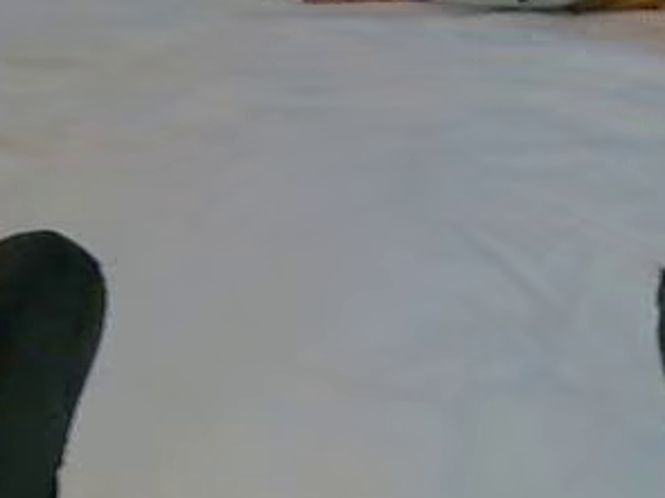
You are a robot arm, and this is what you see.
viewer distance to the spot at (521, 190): 46.5 centimeters
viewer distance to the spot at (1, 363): 7.3 centimeters
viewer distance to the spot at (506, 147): 50.1 centimeters
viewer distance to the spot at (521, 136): 50.8 centimeters
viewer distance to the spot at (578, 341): 37.5 centimeters
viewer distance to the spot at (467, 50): 60.4 centimeters
